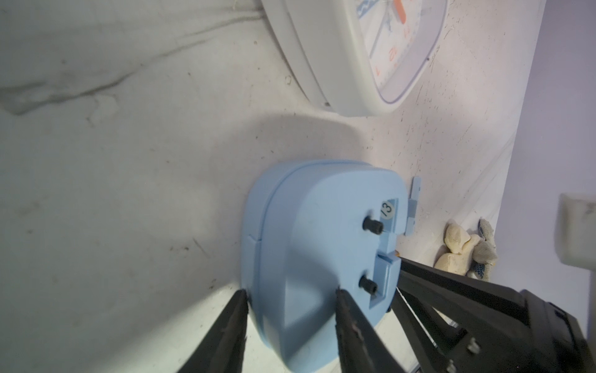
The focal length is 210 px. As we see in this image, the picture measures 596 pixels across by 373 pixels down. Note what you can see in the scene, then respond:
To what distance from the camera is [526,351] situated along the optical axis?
0.10 metres

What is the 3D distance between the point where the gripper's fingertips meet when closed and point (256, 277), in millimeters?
23

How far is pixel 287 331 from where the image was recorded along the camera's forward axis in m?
0.08

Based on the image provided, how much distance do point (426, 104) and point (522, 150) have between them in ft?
1.76

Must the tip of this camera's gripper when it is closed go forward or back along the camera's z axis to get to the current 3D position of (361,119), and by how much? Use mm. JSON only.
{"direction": "forward", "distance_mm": 48}

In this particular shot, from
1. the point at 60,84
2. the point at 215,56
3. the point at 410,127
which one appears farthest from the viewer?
the point at 410,127

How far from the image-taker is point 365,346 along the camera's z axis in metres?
0.07

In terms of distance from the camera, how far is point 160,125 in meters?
0.08

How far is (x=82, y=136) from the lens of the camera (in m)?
0.07

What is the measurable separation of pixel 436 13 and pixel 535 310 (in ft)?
0.57

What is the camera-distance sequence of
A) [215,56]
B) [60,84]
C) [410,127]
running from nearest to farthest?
[60,84]
[215,56]
[410,127]

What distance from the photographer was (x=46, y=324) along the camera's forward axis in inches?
2.71

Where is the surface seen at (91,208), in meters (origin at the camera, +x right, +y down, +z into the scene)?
(-0.068, 0.008, 0.070)

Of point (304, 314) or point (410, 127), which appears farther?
point (410, 127)

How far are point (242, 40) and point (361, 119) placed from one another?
0.09 m

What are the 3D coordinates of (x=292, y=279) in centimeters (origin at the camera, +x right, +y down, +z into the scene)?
(0.0, 3.3, 7.7)

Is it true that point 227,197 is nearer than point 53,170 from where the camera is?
No

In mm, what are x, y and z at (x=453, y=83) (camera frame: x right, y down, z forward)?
(176, -103, 229)

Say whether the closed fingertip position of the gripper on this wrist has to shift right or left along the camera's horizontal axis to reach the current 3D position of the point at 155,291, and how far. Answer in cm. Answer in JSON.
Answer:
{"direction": "left", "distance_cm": 5.7}

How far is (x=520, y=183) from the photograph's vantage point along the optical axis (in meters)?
0.52

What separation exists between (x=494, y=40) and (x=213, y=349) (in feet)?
1.46

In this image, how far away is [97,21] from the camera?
0.06 m

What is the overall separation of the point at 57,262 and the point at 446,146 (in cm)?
31.6

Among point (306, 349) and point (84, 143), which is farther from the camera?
point (306, 349)

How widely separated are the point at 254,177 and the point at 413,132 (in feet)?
0.53

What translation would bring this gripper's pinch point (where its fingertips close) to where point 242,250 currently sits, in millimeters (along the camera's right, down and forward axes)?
(-24, -22, 2)

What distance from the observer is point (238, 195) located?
101 millimetres
